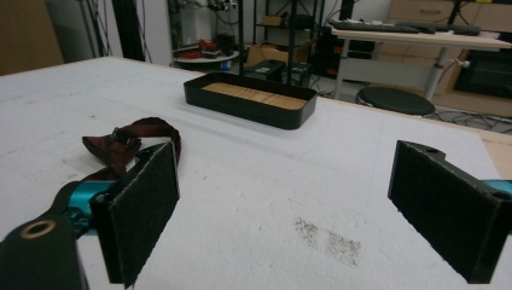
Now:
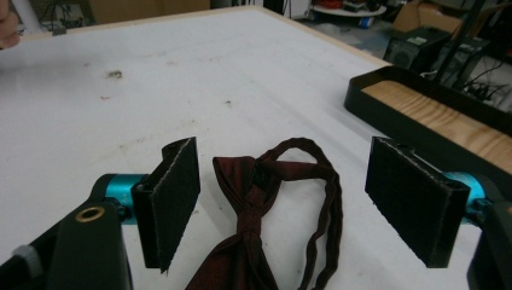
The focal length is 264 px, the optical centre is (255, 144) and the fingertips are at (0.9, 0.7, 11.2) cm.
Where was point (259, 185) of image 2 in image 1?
[118, 141]
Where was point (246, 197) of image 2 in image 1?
[110, 148]
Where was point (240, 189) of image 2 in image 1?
[105, 146]
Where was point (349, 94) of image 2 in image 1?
[188, 93]
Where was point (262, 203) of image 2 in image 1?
[124, 151]
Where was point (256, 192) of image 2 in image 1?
[117, 145]
